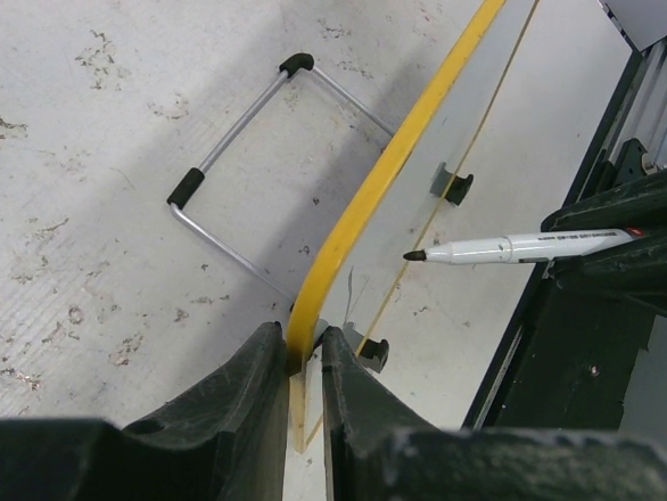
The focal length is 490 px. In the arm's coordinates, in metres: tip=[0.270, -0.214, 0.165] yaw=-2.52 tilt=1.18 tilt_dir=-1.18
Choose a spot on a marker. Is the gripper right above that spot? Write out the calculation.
Marker: at (532, 247)
Spot straight below the gripper: (183, 362)
Error right in the picture ≈ 0.069 m
Error up in the picture ≈ 0.031 m
Picture right, in the arm's axes = (cos(yaw), sin(yaw)) = (cos(-2.52), sin(-2.52)) = (-0.813, -0.582)
Picture up, in the arm's axes = (-sin(yaw), cos(yaw)) = (0.582, -0.813)
Move = error right × picture right + error up × picture up = 0.069 × (-0.813, -0.582) + 0.031 × (0.582, -0.813) = (-0.038, -0.065) m
New position = tip + move = (0.270, -0.214) + (-0.038, -0.065) = (0.232, -0.279) m
Length of the move = √((-0.038)² + (-0.065)²) = 0.075 m
Lined up (within 0.02 m)? 0.075 ≥ 0.02, so no
